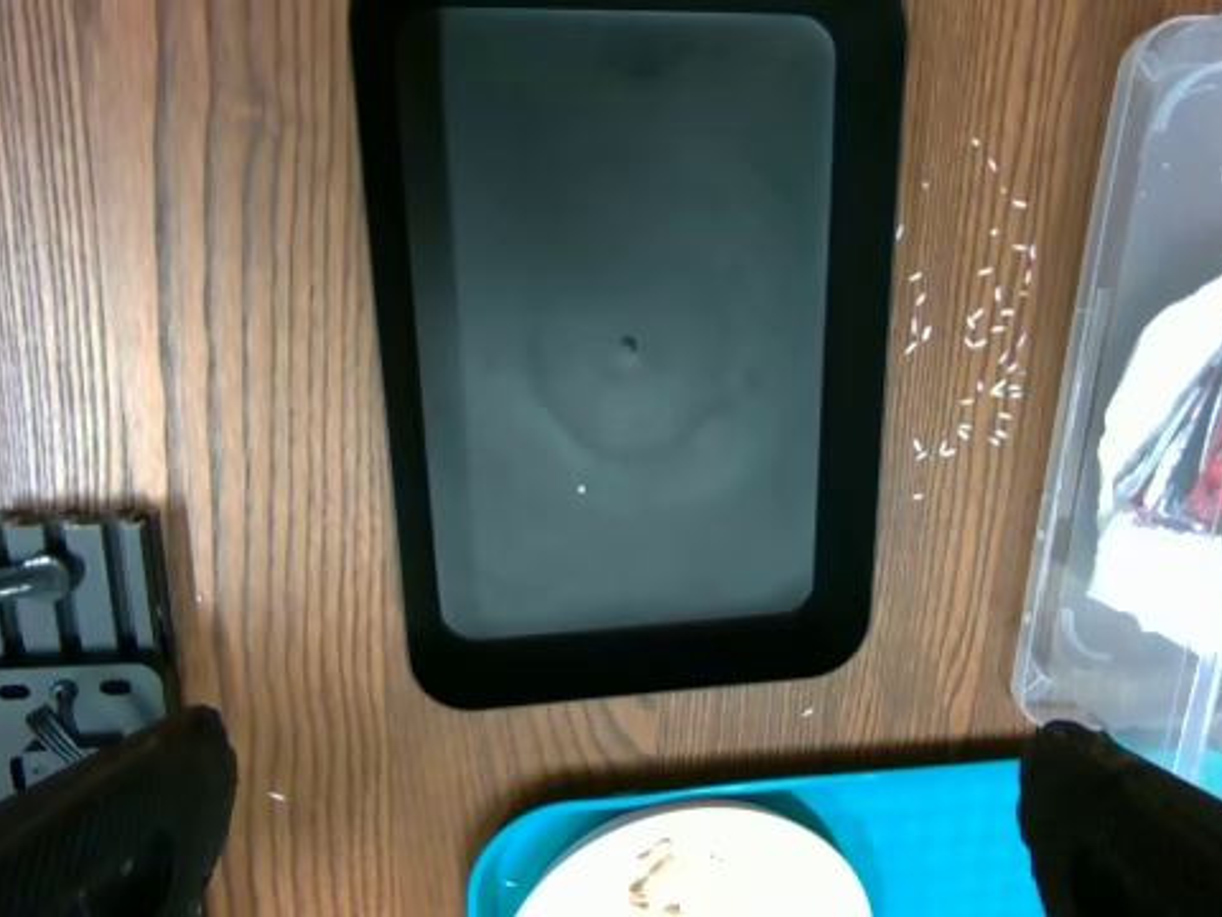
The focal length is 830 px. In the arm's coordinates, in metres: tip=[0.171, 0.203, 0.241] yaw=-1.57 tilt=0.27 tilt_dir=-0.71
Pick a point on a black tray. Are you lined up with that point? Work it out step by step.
Black tray: pixel (632, 154)
Spot straight below the gripper: (519, 392)
Error right in the image ≈ 0.045 m
Error up in the image ≈ 0.092 m
Image right, in the arm's axes = (cos(yaw), sin(yaw)) = (cos(-1.57), sin(-1.57)) = (0.001, -1.000)
Image up, in the arm's axes = (-sin(yaw), cos(yaw)) = (1.000, 0.001)
Move = error right × image right + error up × image up = 0.045 × (0.001, -1.000) + 0.092 × (1.000, 0.001) = (0.092, -0.045) m
Target = tip + move = (0.171, 0.203) + (0.092, -0.045) = (0.263, 0.158) m
Length of the move = √(0.092² + (-0.045)²) = 0.102 m
Lined up (within 0.02 m)? 0.102 ≥ 0.02, so no
